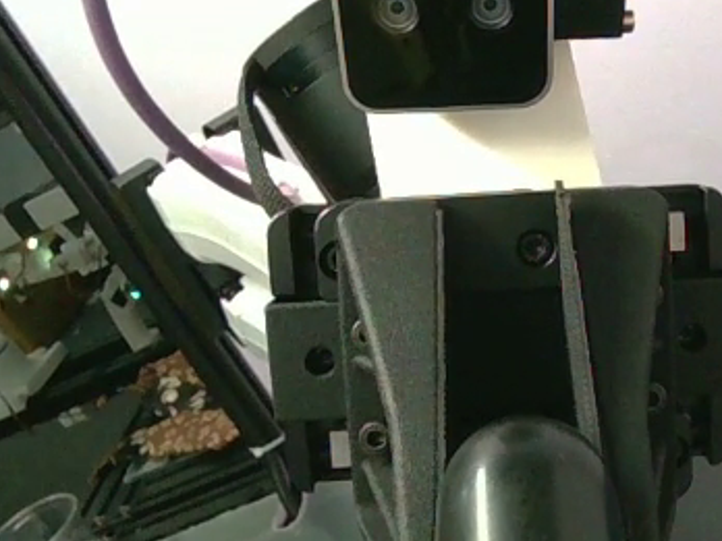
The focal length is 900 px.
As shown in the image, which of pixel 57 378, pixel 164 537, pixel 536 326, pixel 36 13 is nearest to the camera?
pixel 536 326

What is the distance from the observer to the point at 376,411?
0.177 m

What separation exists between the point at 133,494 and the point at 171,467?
0.143 ft

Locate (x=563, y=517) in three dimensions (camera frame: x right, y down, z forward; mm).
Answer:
(26, 32, 113)

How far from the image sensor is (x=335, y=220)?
186mm

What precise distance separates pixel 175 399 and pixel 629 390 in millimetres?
982

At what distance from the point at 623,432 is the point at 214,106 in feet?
1.948

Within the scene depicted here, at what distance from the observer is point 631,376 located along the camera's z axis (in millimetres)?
143

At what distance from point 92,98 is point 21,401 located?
0.727m

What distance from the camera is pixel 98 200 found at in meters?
0.722

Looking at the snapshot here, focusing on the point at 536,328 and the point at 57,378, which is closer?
the point at 536,328

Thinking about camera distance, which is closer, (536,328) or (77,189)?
(536,328)

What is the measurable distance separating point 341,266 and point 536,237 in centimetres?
3.9

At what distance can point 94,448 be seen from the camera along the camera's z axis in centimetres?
115.5

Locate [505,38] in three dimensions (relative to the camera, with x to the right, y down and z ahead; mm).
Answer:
(29, -46, 176)

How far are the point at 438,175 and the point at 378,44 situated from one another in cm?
3.2

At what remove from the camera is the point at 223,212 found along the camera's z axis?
0.489 m

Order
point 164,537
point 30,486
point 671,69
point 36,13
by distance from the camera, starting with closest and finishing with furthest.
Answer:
point 671,69, point 36,13, point 164,537, point 30,486

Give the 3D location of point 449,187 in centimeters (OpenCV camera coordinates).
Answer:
(2.0, -1.8, 19.7)

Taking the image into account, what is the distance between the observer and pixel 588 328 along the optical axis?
151 millimetres

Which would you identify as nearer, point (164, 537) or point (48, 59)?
point (48, 59)

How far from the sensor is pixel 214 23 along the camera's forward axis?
0.665 metres

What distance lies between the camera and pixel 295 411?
0.657 ft
